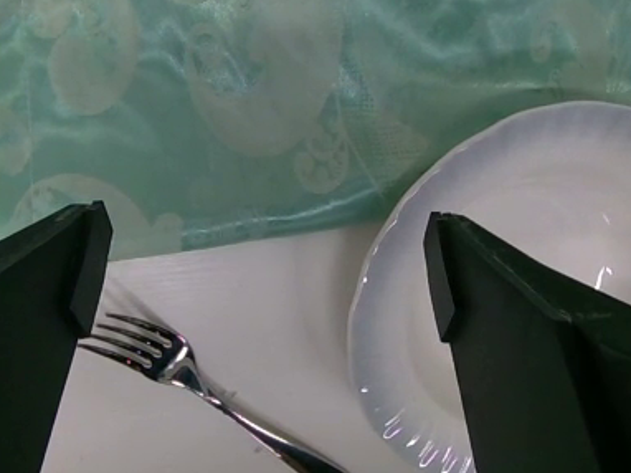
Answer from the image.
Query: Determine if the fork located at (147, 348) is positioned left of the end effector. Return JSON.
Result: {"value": true}
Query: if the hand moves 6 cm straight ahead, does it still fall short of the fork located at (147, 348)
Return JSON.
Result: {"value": false}
